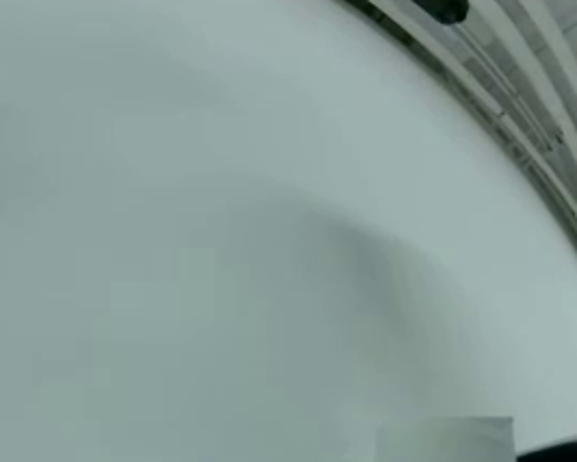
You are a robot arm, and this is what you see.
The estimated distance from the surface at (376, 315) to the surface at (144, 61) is 257 millimetres.
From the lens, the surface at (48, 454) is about 85 millimetres away.
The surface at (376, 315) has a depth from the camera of 224 millimetres.
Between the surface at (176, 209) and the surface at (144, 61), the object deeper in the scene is the surface at (144, 61).
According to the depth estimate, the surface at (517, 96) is 1522 millimetres from the camera.
